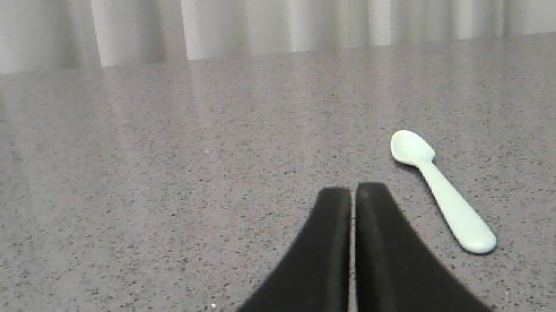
Prompt: How big is the sideways gap from the hand to the spoon at (443,191), and which way? In mm, please.
Response: right 66

Prompt: From where this photo was taken, how far away is the spoon at (443,191)? In mm, please. Just the number.
Response: 375

